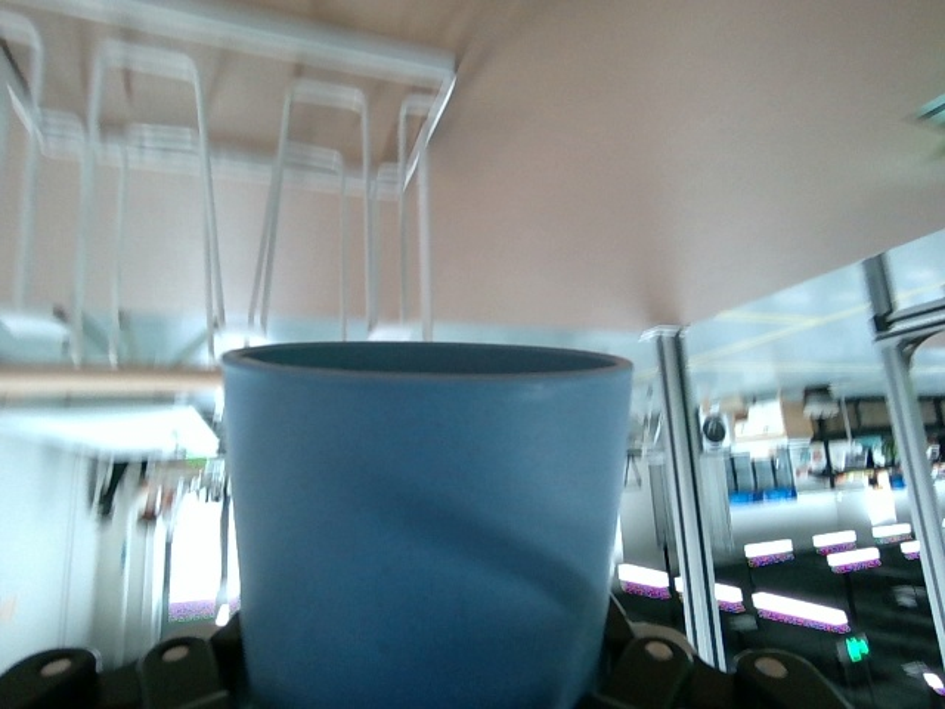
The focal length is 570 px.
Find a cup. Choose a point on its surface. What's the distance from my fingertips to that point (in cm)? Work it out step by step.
Where the fingertips would meet: pixel (441, 577), depth ≈ 16.4 cm
Cup: pixel (428, 488), depth ≈ 8.0 cm
Ahead = object depth − fingertip depth = 8.0 − 16.4 = -8.4 cm
Right of the fingertips ≈ 0.4 cm
Down from the fingertips ≈ -4.4 cm
Distance = √(ahead² + right² + down²) = √((-8.4)² + 0.4² + (-4.4)²) = 9.5 cm
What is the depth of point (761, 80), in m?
0.34
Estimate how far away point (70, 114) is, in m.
0.33
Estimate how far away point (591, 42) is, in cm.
30.1
